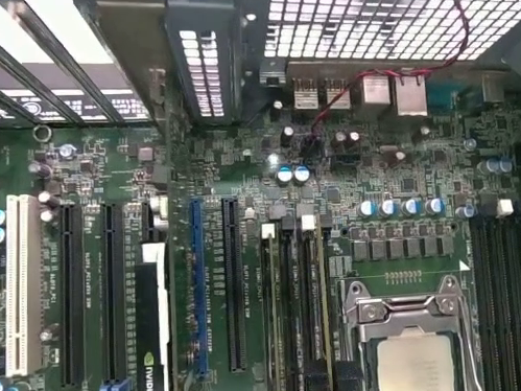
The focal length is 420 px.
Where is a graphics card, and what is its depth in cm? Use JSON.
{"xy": [152, 350], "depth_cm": 14.9}
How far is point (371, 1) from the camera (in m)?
0.16
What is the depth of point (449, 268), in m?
0.24
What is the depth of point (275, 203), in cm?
23.1
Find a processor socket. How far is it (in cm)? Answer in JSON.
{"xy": [418, 366], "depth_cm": 22.5}
